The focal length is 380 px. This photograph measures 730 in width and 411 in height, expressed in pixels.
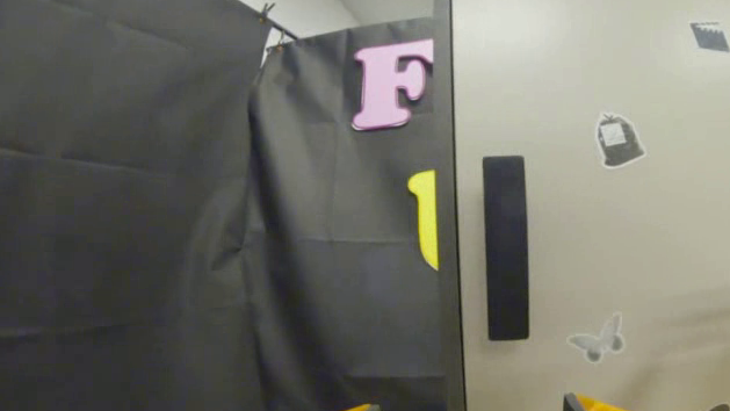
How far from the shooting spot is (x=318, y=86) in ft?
3.714

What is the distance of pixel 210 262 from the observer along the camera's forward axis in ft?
2.997

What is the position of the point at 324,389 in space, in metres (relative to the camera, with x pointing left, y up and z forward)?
(0.145, -0.575, 0.926)

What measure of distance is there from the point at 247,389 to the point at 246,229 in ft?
1.666

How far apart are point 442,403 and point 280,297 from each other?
1.758ft

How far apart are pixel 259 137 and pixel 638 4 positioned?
1.027 meters

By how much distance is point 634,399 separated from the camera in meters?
0.227

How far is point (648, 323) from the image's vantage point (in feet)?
0.753

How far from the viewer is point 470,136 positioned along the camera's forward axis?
29.2 cm

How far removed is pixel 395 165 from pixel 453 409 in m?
0.801

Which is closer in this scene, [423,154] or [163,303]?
[163,303]

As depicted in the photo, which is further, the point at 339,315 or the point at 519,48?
the point at 339,315

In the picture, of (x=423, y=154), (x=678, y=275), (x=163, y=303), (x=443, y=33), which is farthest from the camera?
(x=423, y=154)

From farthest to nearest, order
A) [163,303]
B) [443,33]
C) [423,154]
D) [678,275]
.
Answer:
[423,154] → [163,303] → [443,33] → [678,275]

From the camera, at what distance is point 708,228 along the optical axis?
0.704 feet

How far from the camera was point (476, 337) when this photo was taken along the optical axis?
0.933 feet

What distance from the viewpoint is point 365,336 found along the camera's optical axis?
2.986 feet

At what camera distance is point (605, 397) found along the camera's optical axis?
9.37 inches

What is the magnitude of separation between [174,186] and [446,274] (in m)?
0.793

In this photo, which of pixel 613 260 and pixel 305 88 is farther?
pixel 305 88

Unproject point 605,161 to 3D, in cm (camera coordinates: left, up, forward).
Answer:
(-19.2, 4.2, 25.3)

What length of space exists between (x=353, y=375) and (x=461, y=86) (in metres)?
0.882

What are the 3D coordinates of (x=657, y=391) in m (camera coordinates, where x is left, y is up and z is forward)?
(-0.252, -0.201, 0.219)
